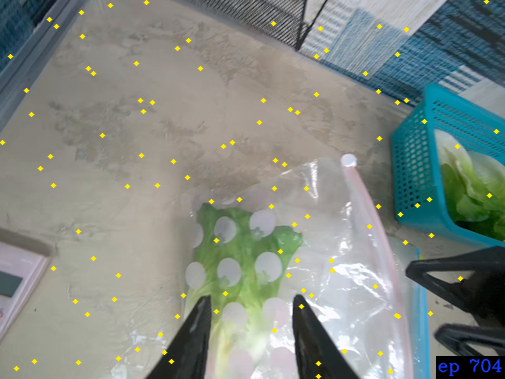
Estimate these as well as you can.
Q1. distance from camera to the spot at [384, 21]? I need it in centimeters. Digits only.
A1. 40.0

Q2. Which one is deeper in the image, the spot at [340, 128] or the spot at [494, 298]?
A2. spot at [340, 128]

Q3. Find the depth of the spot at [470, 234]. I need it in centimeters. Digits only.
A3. 30.5

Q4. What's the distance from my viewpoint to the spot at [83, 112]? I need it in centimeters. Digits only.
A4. 29.4

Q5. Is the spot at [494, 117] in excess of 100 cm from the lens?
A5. no

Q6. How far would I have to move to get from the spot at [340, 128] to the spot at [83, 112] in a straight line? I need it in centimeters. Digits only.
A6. 43.9

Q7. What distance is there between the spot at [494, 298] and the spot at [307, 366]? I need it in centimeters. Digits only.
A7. 21.9

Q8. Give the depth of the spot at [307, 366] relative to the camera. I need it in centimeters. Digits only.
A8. 7.6

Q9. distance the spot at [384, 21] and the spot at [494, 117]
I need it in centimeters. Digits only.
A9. 28.6

